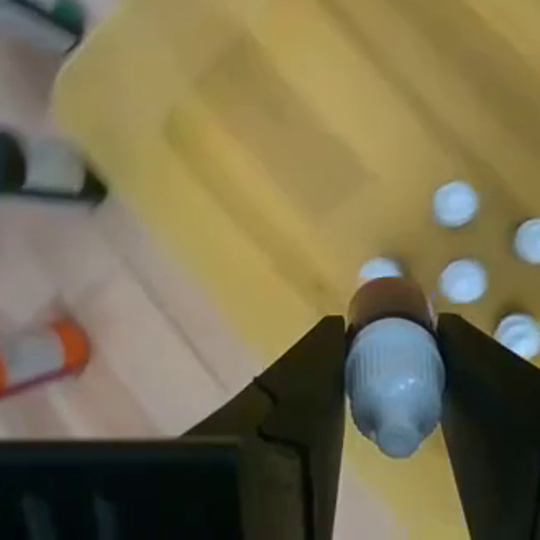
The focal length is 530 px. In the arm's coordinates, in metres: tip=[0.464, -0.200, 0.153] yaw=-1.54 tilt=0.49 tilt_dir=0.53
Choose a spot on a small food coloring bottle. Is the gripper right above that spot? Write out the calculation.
Small food coloring bottle: at (389, 314)
Going straight down, the gripper lands at: (396, 342)
Error right in the picture ≈ 0.001 m
Error up in the picture ≈ 0.007 m
Picture right, in the arm's axes = (cos(yaw), sin(yaw)) = (cos(-1.54), sin(-1.54)) = (0.031, -1.000)
Picture up, in the arm's axes = (-sin(yaw), cos(yaw)) = (1.000, 0.031)
Move = error right × picture right + error up × picture up = 0.001 × (0.031, -1.000) + 0.007 × (1.000, 0.031) = (0.007, -0.001) m
Target = tip + move = (0.464, -0.200) + (0.007, -0.001) = (0.471, -0.201) m
Distance to move = √(0.007² + (-0.001)²) = 0.007 m
Lined up (within 0.02 m)? 0.007 < 0.02, so yes
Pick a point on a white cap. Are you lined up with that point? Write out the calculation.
White cap: at (391, 379)
Going straight down, the gripper lands at: (396, 342)
Error right in the picture ≈ 0.003 m
Error up in the picture ≈ -0.003 m
Picture right, in the arm's axes = (cos(yaw), sin(yaw)) = (cos(-1.54), sin(-1.54)) = (0.031, -1.000)
Picture up, in the arm's axes = (-sin(yaw), cos(yaw)) = (1.000, 0.031)
Move = error right × picture right + error up × picture up = 0.003 × (0.031, -1.000) + (-0.003) × (1.000, 0.031) = (-0.003, -0.003) m
Target = tip + move = (0.464, -0.200) + (-0.003, -0.003) = (0.461, -0.203) m
Distance to move = √((-0.003)² + (-0.003)²) = 0.004 m
Lined up (within 0.02 m)? 0.004 < 0.02, so yes
